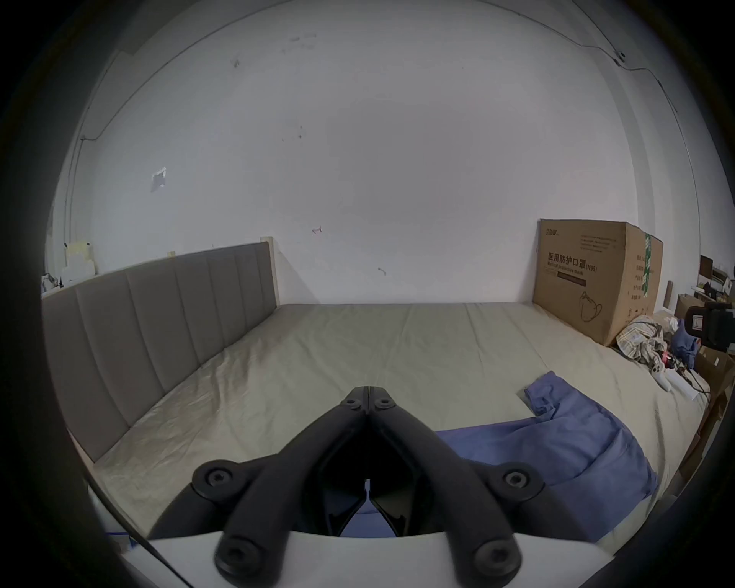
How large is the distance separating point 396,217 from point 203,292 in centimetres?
89.1

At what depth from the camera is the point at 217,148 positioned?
3.111 ft

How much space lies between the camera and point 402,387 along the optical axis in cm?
48.6

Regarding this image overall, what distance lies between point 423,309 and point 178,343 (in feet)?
3.252

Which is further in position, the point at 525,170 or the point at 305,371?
the point at 525,170

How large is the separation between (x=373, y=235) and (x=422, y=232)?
9.68 inches

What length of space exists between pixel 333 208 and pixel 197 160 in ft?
3.535

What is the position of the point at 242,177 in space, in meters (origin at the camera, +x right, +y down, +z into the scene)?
(-0.725, -0.678, 1.001)

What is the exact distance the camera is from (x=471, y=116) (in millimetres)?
817

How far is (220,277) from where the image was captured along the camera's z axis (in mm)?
670

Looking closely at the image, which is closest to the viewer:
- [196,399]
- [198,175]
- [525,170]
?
[196,399]

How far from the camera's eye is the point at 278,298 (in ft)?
3.835

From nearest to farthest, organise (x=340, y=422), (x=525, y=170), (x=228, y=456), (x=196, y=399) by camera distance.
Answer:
(x=340, y=422), (x=228, y=456), (x=196, y=399), (x=525, y=170)

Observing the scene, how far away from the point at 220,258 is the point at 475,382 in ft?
2.967

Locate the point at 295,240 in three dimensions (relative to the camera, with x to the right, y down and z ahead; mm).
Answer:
(-386, -290, 1089)

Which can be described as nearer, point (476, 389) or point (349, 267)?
point (476, 389)

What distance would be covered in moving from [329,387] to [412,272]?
761 millimetres

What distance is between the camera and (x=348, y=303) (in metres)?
1.170

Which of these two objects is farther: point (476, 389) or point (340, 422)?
point (476, 389)

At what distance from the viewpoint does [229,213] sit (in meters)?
1.063

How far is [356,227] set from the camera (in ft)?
3.452

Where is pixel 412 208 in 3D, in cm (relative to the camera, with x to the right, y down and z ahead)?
(22.1, -42.4, 100.4)

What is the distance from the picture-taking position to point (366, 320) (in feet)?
2.948
